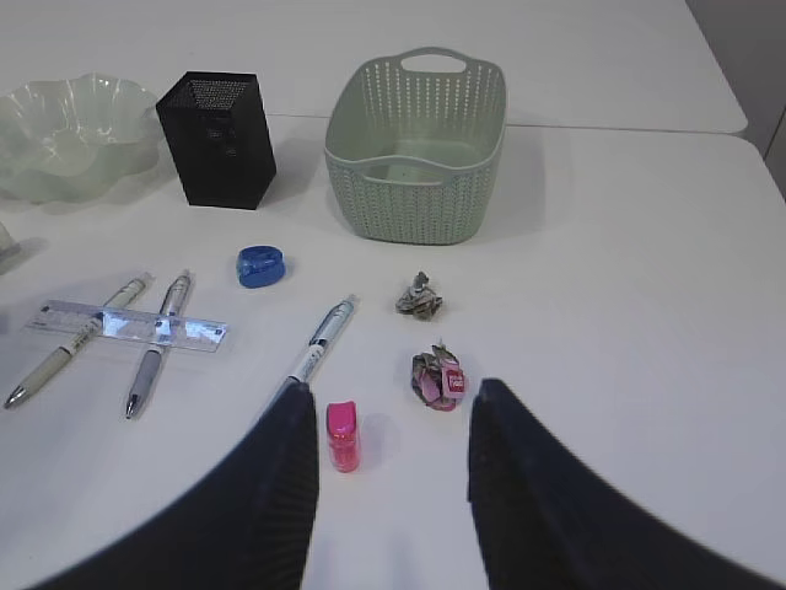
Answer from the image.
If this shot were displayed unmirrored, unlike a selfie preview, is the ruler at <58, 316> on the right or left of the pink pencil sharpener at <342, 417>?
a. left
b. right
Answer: a.
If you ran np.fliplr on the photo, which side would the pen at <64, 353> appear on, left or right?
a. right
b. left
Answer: a.
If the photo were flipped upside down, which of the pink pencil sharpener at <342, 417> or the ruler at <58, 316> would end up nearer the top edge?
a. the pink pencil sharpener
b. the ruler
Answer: a.
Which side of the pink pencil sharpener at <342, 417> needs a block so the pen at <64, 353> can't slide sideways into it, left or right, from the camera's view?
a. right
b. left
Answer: b.
